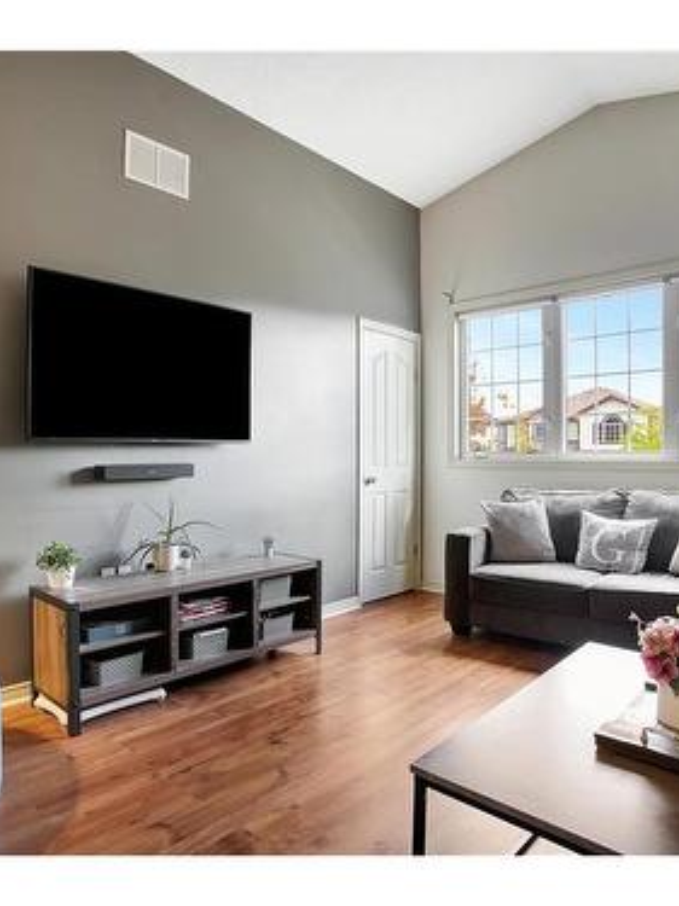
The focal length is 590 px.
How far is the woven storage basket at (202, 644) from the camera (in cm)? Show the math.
Opposite edges: (180, 648), (229, 639)
Real size ~ 22.8 cm
Size in pixels = sqrt((229 - 180)**2 + (648 - 639)**2) = 50 px
Depth = focal length * real size / size in pixels = 590 * 22.8 / 50 = 269.0 cm
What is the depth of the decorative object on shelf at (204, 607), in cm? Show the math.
Opposite edges: (178, 611), (231, 605)
Real size ~ 25.1 cm
Size in pixels = sqrt((231 - 178)**2 + (611 - 605)**2) = 53 px
Depth = focal length * real size / size in pixels = 590 * 25.1 / 53 = 279.4 cm
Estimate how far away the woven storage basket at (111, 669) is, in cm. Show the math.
Opposite edges: (85, 675), (144, 665)
Real size ~ 24.0 cm
Size in pixels = sqrt((144 - 85)**2 + (675 - 665)**2) = 60 px
Depth = focal length * real size / size in pixels = 590 * 24.0 / 60 = 236.0 cm
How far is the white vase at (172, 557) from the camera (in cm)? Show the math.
Opposite edges: (151, 558), (193, 558)
Real size ~ 20.0 cm
Size in pixels = 193 - 151 = 42 px
Depth = focal length * real size / size in pixels = 590 * 20.0 / 42 = 281.0 cm
